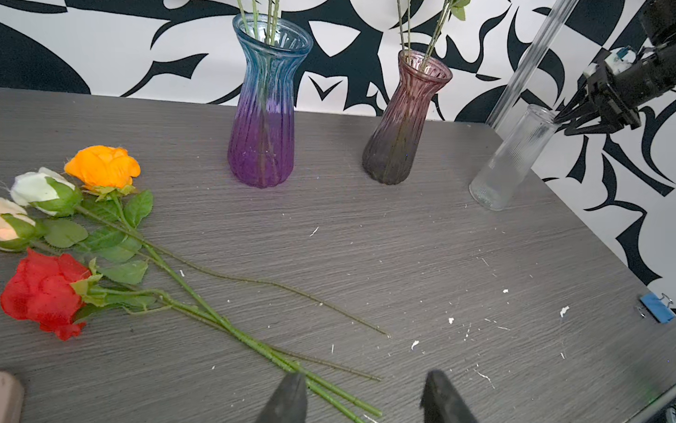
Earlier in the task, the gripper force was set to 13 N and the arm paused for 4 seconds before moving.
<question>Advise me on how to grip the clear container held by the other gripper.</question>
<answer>Gently, keeping it upright.</answer>
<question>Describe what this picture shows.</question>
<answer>A robot workspace with cut flowers lying on a grey wood-grain table, two coloured vases holding stems, and a black gripper holding a clear ribbed vase in front of a black-and-white patterned backdrop.</answer>
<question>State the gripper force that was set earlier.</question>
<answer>The gripper force was set to 13 N.</answer>
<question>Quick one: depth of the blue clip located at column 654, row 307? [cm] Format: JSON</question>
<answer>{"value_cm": 57.3}</answer>
